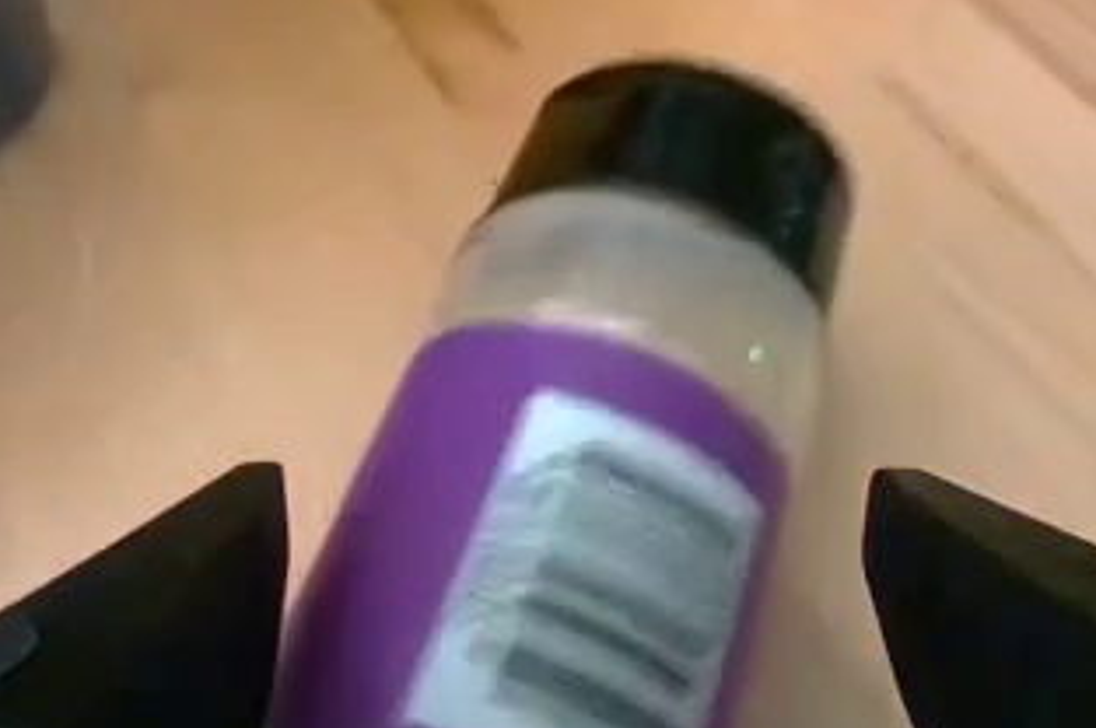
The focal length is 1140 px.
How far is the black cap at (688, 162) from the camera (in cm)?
13.6
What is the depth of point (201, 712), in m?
0.082
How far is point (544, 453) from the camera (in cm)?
10.4
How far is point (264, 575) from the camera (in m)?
0.094
